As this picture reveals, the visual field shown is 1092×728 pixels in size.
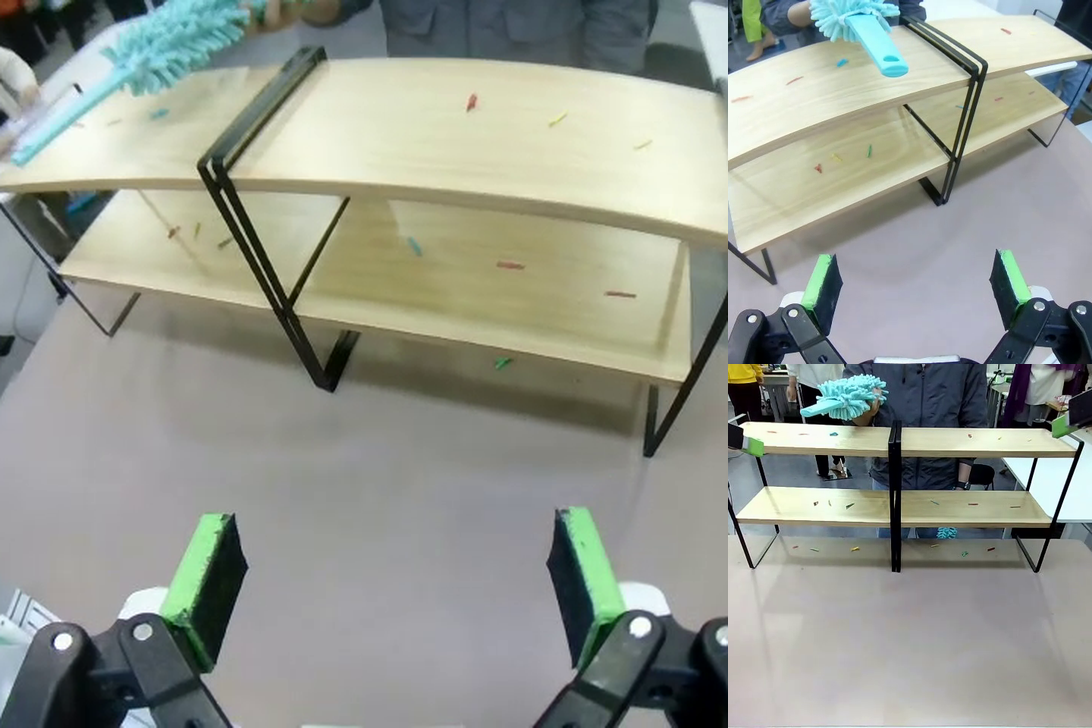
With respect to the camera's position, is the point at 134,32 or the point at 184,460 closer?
the point at 134,32

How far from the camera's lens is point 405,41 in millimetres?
731

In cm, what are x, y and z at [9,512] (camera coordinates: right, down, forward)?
(-53.2, 21.6, 68.5)

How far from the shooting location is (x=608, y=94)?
0.386m

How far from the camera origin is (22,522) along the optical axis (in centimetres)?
67.0

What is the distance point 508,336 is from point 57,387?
2.309ft

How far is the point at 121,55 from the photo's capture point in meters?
0.428

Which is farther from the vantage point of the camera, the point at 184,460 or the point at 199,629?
the point at 184,460

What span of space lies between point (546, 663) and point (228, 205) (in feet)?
1.684

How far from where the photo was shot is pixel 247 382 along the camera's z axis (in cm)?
72.1

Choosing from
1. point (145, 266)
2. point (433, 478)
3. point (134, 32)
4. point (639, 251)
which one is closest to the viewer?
point (134, 32)

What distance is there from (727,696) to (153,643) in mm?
96

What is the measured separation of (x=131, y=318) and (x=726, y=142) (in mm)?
837

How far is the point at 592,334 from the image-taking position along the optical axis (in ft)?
1.544

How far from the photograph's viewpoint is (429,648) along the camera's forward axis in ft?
1.624

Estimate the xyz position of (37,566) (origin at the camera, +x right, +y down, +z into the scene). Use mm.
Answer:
(-451, 273, 628)

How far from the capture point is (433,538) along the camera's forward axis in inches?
22.02

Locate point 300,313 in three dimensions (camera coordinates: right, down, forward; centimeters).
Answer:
(-6.5, -5.2, 56.3)

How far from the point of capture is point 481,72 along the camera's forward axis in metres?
0.432

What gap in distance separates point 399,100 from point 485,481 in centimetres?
39.6

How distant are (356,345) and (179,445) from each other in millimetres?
268

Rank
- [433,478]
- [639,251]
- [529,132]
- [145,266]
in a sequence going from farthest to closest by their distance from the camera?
[145,266], [433,478], [639,251], [529,132]

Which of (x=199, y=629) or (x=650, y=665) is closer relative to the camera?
(x=650, y=665)
